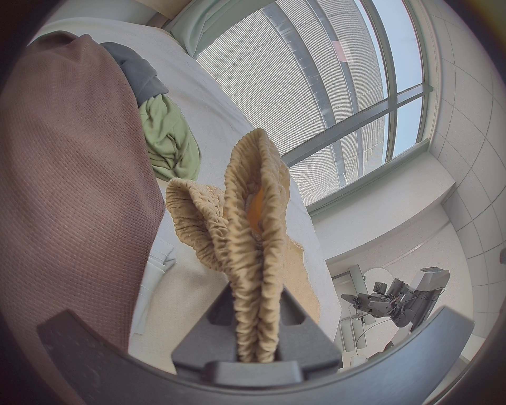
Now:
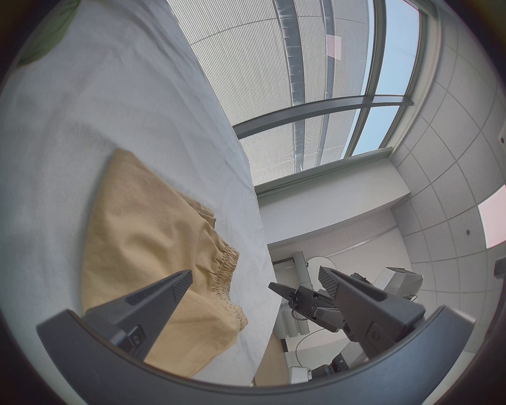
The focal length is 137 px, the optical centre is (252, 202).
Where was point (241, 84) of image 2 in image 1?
[280, 122]
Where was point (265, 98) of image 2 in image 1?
[302, 128]
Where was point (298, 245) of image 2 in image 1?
[354, 258]
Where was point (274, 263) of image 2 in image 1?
[333, 277]
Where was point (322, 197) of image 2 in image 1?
[371, 207]
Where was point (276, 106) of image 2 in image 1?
[312, 132]
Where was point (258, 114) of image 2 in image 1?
[299, 143]
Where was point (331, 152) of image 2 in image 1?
[372, 159]
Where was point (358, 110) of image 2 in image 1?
[386, 114]
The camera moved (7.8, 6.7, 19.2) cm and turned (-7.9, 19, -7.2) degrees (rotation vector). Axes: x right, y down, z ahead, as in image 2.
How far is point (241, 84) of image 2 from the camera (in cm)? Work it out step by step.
In image 1: (280, 122)
Lens distortion: too large to triangulate
Estimated depth ~ 91.8 cm
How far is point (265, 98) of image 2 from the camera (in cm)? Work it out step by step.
In image 1: (302, 128)
Lens distortion: too large to triangulate
Estimated depth ~ 108.2 cm
